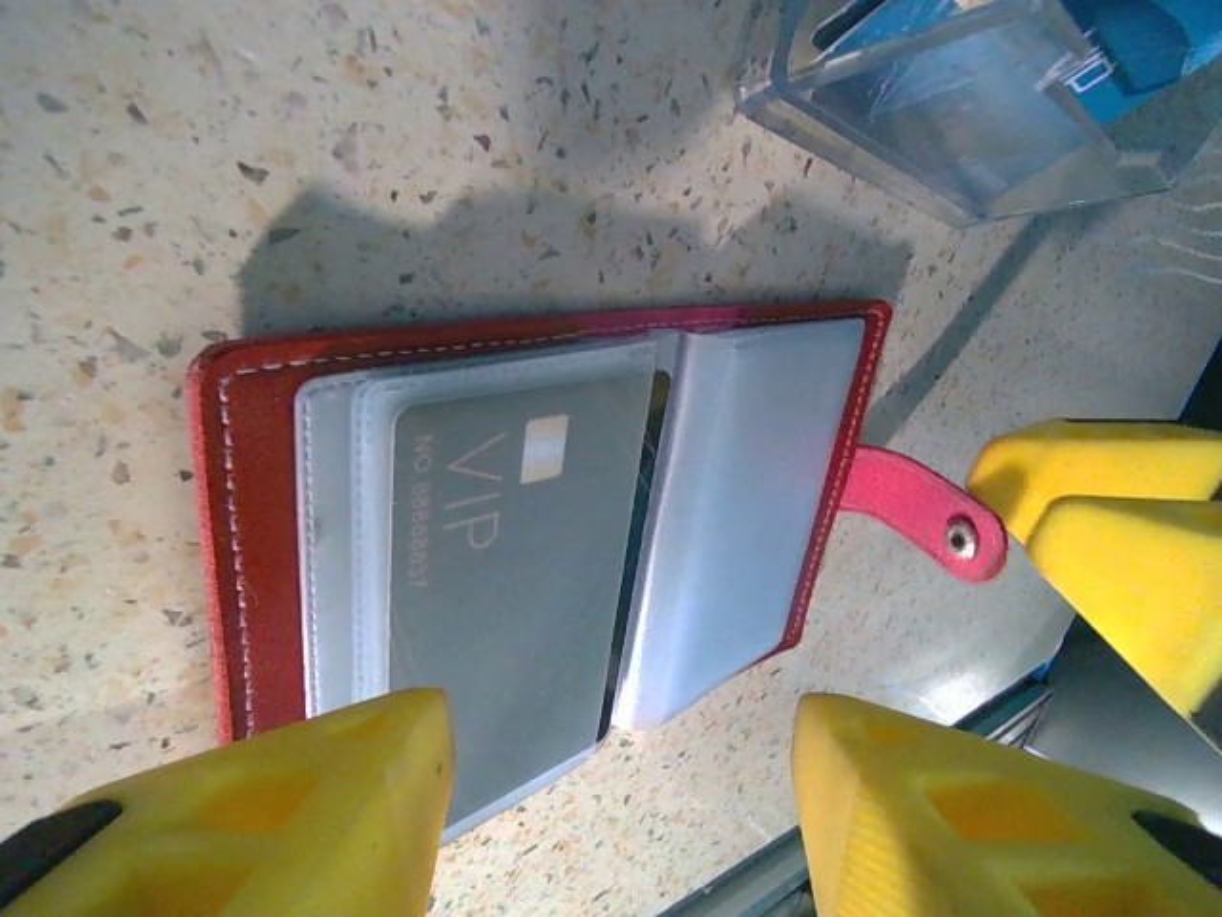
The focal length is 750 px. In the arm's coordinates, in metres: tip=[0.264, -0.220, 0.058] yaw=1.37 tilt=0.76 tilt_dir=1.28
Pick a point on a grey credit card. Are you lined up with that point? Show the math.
Grey credit card: pixel (516, 482)
Going straight down, the gripper lands at: (457, 585)
Error right in the image ≈ 0.013 m
Error up in the image ≈ 0.014 m
Image right, in the arm's axes = (cos(yaw), sin(yaw)) = (cos(1.37), sin(1.37)) = (0.199, 0.980)
Image up, in the arm's axes = (-sin(yaw), cos(yaw)) = (-0.980, 0.199)
Move = error right · image right + error up · image up = 0.013 · (0.199, 0.980) + 0.014 · (-0.980, 0.199) = (-0.011, 0.016) m
New position = tip + move = (0.264, -0.220) + (-0.011, 0.016) = (0.253, -0.204) m
Distance to move = √((-0.011)² + 0.016²) = 0.019 m
Lined up (within 0.02 m)? 0.019 < 0.02, so yes
